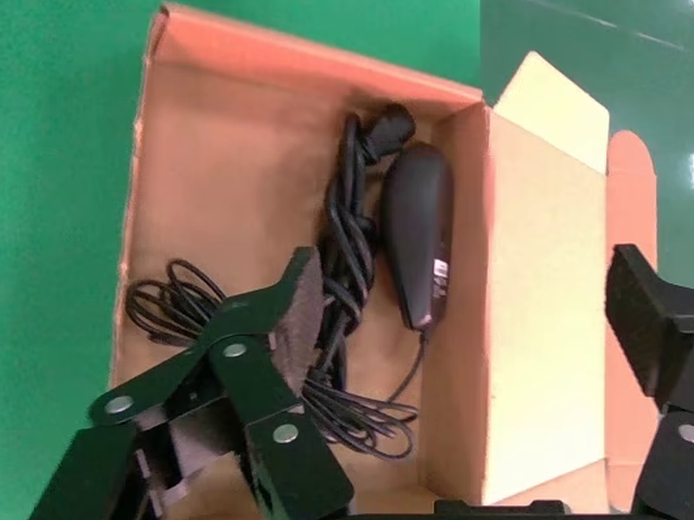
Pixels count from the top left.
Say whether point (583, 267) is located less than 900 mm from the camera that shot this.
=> yes
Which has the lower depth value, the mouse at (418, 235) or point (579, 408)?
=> the mouse at (418, 235)
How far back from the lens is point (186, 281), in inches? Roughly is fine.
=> 11 in
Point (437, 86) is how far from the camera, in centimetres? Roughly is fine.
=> 30 cm
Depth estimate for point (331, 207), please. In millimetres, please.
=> 308 mm
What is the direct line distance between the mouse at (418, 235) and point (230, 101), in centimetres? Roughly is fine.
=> 12 cm
